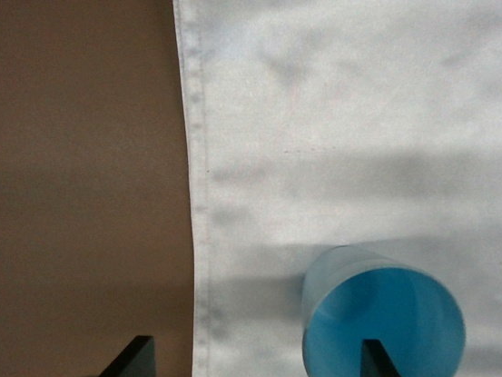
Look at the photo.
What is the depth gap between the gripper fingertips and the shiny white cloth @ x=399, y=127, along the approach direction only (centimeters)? 7.5 cm
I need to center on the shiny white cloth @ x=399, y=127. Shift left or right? right
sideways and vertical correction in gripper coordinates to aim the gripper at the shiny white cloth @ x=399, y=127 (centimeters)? right by 8.8 cm; up by 11.7 cm
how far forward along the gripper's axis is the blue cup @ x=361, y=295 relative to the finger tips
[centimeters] 7.7 cm
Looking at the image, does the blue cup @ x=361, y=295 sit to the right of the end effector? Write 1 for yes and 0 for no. 1
